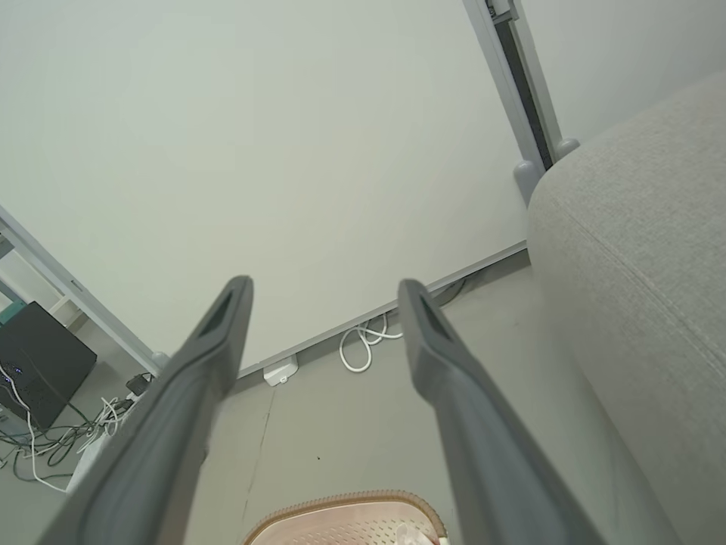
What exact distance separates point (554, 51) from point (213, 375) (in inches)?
30.10

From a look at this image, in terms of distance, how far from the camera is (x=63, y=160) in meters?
0.671

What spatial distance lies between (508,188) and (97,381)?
2.060 metres

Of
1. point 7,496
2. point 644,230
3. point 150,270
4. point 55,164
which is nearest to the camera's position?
point 644,230

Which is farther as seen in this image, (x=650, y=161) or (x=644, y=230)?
(x=650, y=161)

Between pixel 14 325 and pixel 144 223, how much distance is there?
1568 mm

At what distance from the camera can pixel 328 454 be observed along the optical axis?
28.96 inches

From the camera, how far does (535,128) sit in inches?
27.81

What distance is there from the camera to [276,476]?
2.463 ft

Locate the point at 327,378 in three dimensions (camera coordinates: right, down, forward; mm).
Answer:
(-90, 262, 913)

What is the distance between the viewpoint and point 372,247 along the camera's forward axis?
2.649 ft

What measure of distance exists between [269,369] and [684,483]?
2.916 ft

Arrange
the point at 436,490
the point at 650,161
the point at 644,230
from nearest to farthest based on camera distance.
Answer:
the point at 644,230, the point at 650,161, the point at 436,490

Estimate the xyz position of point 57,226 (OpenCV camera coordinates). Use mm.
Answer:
(-668, -100, 742)

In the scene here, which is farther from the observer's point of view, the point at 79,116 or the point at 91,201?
the point at 91,201

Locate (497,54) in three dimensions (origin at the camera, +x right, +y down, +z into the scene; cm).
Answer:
(22.3, -36.4, 63.2)

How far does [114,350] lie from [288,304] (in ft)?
5.618

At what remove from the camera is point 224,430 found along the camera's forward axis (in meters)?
0.950

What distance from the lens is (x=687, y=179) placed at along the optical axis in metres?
0.308

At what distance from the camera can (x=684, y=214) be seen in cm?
28.8

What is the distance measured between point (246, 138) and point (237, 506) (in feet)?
2.421

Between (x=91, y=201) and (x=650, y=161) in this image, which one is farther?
(x=91, y=201)

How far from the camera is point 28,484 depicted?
1.236 metres
